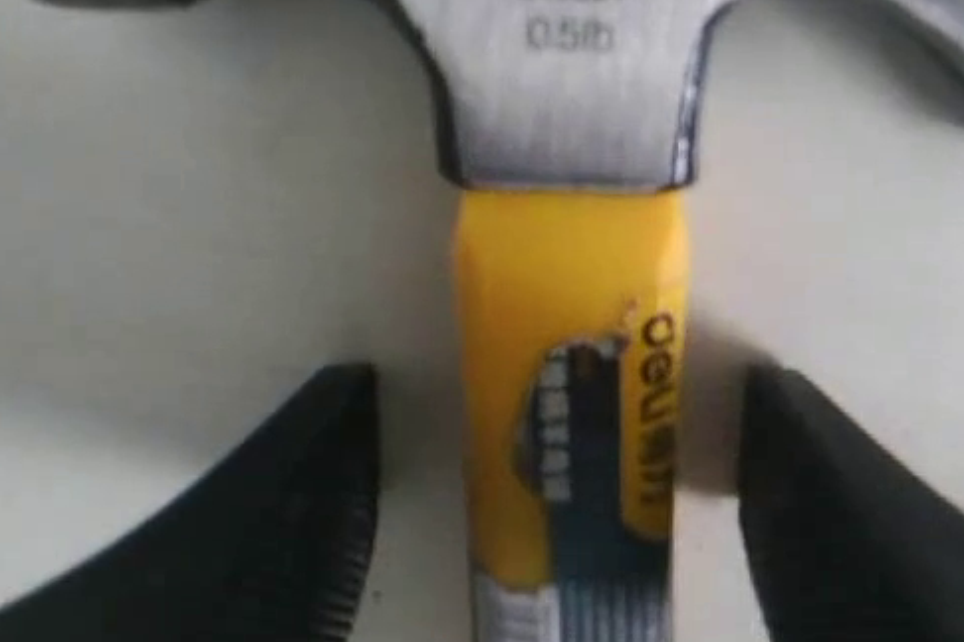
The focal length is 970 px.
how much the gripper must go left-right, up-down and front-back for touching the hammer @ (562, 125) (cm)?
Answer:
left by 0.1 centimeters / up by 4.6 centimeters / back by 1.7 centimeters
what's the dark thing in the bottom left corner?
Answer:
It's one of the gripper's black fingers, with a ridged inner edge.
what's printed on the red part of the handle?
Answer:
That part of the handle is yellow, not red, and it has the deli brand name on it.
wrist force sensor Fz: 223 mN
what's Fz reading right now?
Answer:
Fz is reading 223 mN.
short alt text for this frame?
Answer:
Claw hammer between gripper fingers
